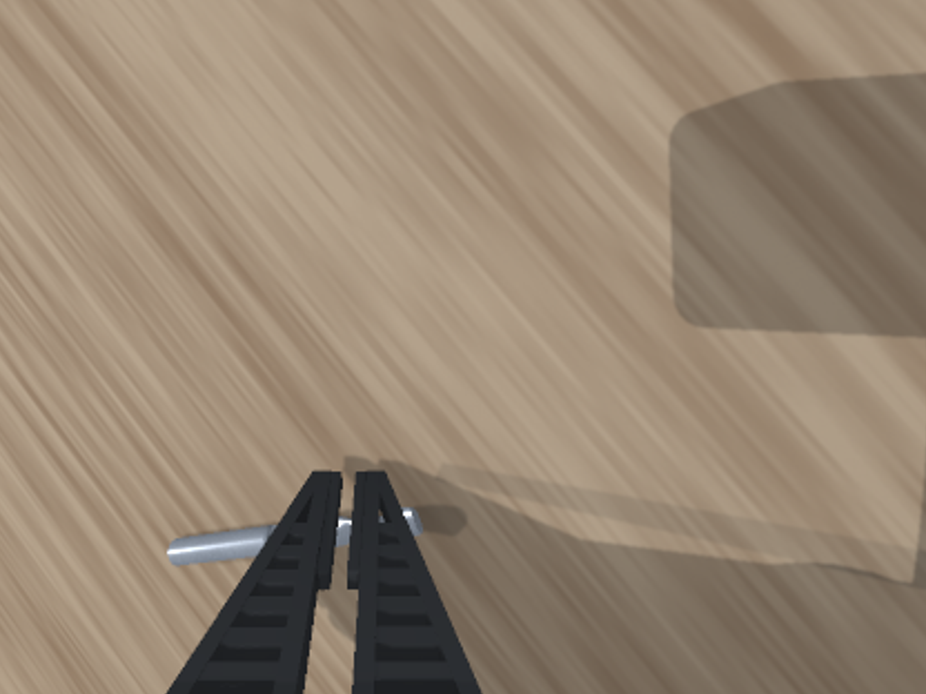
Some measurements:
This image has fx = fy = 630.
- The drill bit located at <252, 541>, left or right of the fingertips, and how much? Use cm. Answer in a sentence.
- Measured left/right from the fingertips, the drill bit located at <252, 541> sits 2.5 centimetres left.
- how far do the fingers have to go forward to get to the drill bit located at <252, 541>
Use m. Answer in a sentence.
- Counting only the direction the gripper points, the drill bit located at <252, 541> is ahead of the jaw tips by 0.008 metres.
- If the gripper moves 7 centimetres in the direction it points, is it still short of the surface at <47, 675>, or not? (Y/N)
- N.
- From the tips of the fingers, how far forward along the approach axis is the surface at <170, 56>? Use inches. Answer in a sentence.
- The approach-axis offset between the TCP and the surface at <170, 56> is 1.7 inches.
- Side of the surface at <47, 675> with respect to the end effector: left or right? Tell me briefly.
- The surface at <47, 675> lies to the gripper's left.
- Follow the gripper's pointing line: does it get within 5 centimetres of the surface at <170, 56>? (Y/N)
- N.
